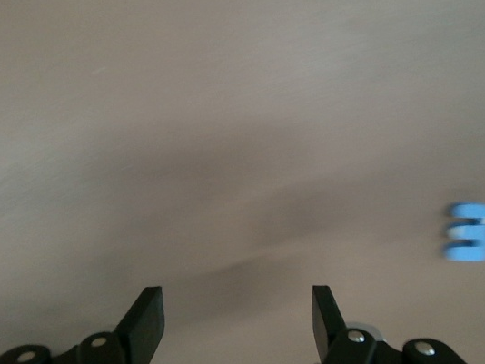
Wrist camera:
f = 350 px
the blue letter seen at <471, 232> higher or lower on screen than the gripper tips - higher
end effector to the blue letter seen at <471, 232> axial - 2 inches
